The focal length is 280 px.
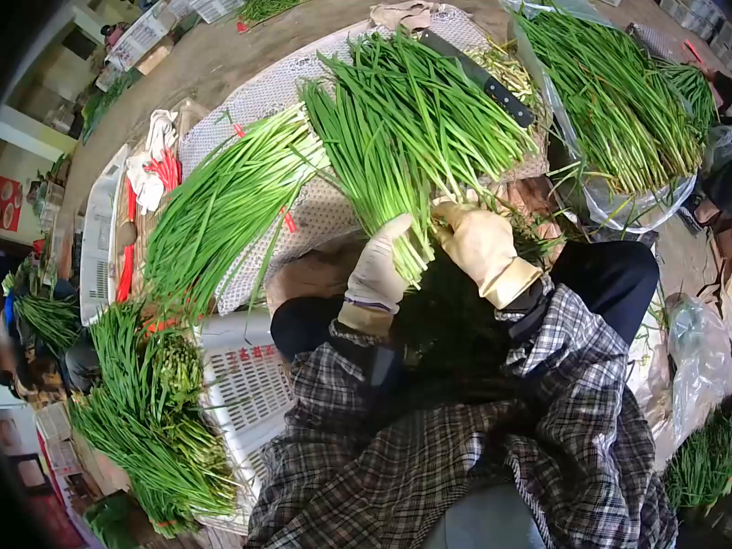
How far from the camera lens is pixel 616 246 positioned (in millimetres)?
283

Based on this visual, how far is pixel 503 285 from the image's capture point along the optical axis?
280mm

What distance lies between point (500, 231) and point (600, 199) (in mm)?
366

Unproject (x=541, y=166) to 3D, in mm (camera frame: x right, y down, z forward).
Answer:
(297, -189, 388)

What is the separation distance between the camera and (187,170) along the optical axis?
53.8cm

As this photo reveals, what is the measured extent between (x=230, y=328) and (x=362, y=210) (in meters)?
0.433

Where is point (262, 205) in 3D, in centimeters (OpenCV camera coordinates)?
(-17.1, -11.1, 42.9)

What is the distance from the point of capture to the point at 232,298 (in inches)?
19.70

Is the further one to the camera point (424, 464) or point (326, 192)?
point (326, 192)

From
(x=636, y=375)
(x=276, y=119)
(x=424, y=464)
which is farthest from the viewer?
(x=636, y=375)

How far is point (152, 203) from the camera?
0.568 m

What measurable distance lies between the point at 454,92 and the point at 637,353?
36.60 inches

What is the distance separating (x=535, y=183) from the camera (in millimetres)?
613

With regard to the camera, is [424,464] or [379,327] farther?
[379,327]

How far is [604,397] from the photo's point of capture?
16.5 centimetres

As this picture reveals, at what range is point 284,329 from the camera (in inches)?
15.94

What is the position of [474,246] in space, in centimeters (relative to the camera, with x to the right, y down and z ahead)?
(12.3, -3.2, 30.2)

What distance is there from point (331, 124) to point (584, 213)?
27.04 inches

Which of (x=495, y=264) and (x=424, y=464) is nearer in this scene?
(x=424, y=464)

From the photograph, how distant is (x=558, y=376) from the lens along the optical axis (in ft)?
0.763

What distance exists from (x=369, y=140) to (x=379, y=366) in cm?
32.6

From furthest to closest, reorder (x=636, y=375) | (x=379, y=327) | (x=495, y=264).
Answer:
(x=636, y=375) > (x=379, y=327) > (x=495, y=264)

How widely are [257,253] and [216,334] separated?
9.76 inches
